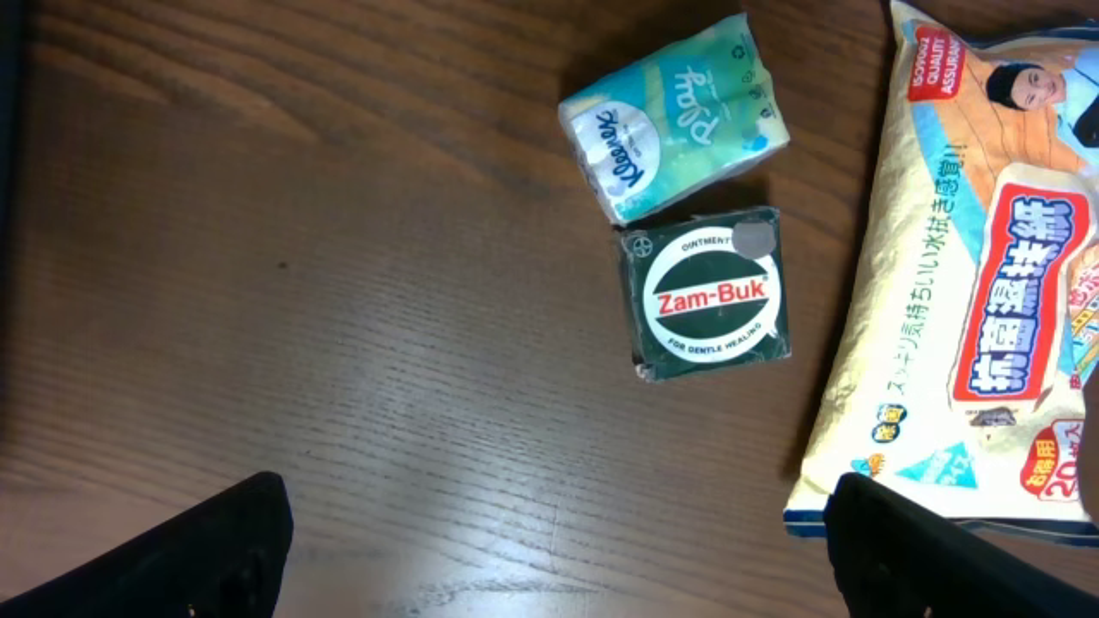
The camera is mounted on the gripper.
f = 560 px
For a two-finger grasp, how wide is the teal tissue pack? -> Approx. 5.1 cm.
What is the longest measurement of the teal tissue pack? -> Approx. 7.6 cm.
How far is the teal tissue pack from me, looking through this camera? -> Approx. 20.3 cm.
